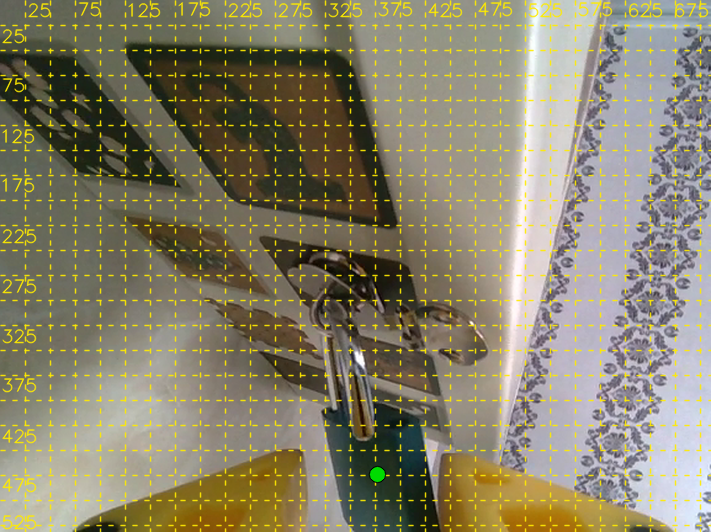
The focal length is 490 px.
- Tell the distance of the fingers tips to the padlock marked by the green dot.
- 0.6 centimeters
